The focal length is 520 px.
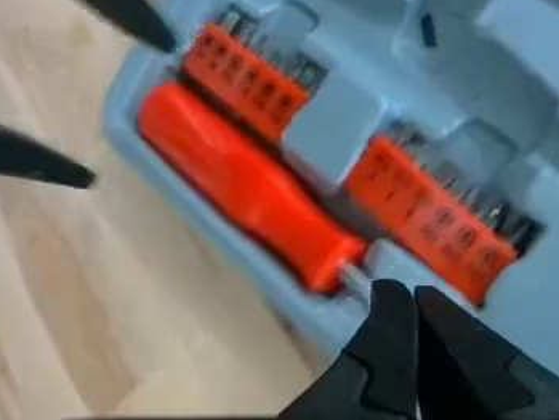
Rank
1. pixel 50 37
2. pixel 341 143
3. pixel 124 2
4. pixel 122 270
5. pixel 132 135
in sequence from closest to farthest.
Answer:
pixel 124 2, pixel 341 143, pixel 132 135, pixel 122 270, pixel 50 37

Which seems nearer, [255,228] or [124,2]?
[124,2]

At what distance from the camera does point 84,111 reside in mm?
226

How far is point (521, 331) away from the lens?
113mm

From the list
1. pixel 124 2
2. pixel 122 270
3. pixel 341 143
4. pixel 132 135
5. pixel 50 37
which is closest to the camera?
pixel 124 2

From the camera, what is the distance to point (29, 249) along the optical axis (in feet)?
0.775

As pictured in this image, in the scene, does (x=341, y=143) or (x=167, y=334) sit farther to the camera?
(x=167, y=334)

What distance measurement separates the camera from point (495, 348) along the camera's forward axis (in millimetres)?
71

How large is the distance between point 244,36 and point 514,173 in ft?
0.307

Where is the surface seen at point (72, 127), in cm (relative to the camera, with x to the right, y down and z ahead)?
(-8.2, -3.3, 22.9)

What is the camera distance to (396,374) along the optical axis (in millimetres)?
65

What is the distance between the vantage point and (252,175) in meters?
0.151

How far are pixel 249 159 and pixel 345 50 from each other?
42 mm

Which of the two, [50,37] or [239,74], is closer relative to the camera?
[239,74]

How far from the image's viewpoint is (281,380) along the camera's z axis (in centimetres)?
16.8

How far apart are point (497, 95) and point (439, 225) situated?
0.037 meters

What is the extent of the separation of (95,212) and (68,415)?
0.080m

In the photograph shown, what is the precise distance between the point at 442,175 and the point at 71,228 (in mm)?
157

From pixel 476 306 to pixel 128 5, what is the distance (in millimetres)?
105

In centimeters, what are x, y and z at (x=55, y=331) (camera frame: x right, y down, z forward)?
(-8.8, 4.9, 22.4)

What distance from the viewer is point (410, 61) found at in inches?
5.60

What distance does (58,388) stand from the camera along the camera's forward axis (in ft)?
0.724

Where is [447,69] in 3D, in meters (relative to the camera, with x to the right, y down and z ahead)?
(0.046, -0.038, 0.136)
